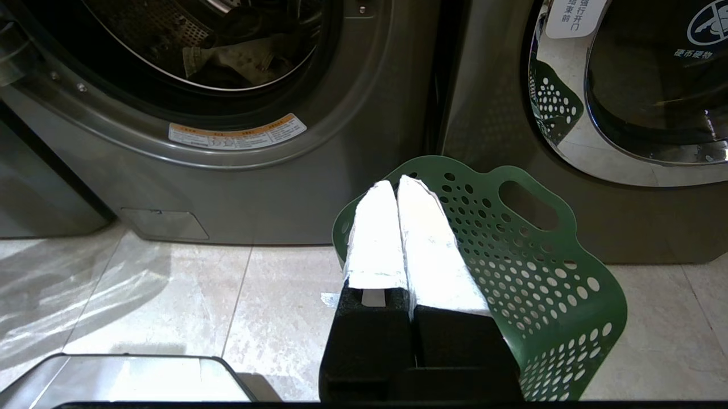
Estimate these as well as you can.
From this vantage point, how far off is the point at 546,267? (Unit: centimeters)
58.6 centimeters
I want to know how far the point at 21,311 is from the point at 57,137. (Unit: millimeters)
451 millimeters
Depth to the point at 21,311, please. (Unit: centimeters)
78.7 centimeters
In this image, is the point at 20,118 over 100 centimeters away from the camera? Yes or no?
no
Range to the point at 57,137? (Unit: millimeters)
605 millimeters
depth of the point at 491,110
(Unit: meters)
0.532 meters
